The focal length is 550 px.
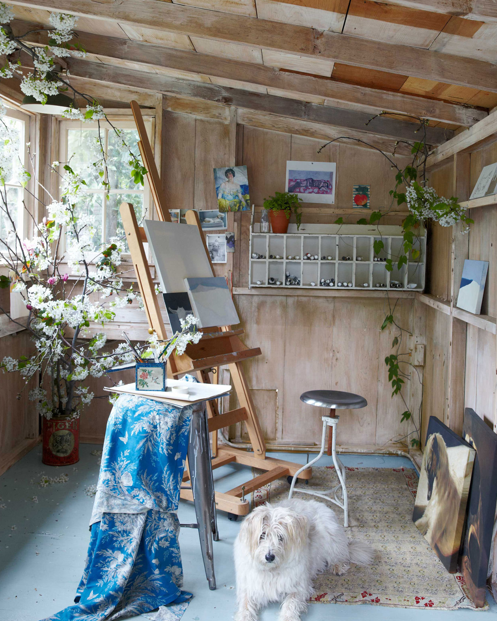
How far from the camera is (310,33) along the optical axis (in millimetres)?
2314

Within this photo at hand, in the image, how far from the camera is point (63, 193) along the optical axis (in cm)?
313

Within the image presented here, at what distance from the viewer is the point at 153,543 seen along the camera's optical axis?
7.65 ft

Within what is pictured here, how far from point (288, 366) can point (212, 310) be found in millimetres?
1050

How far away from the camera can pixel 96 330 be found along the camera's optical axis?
13.2 ft

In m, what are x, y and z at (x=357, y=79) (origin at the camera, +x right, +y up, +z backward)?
(0.56, 1.19, -2.81)

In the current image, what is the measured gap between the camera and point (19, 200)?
378 cm

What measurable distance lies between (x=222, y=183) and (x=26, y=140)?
140 centimetres

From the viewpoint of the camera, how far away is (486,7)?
1.67 metres

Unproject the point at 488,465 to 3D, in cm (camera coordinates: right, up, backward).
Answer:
(102, -66, -237)

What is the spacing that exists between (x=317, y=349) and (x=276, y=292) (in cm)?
52

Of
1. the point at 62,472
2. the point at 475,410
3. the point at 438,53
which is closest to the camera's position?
the point at 438,53

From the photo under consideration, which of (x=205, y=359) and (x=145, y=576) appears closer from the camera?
(x=145, y=576)

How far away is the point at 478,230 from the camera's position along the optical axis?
2.85 metres

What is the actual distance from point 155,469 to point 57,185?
254cm

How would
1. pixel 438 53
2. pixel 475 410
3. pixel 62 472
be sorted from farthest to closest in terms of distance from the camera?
pixel 62 472 > pixel 475 410 > pixel 438 53

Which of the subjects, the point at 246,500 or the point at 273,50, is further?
the point at 246,500

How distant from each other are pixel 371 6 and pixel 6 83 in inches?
95.9

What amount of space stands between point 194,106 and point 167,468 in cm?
261

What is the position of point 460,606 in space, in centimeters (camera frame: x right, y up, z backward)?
(89, -124, -235)

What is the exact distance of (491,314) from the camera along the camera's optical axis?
2652mm

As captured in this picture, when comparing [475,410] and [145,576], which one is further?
[475,410]

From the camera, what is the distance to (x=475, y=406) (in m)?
2.88
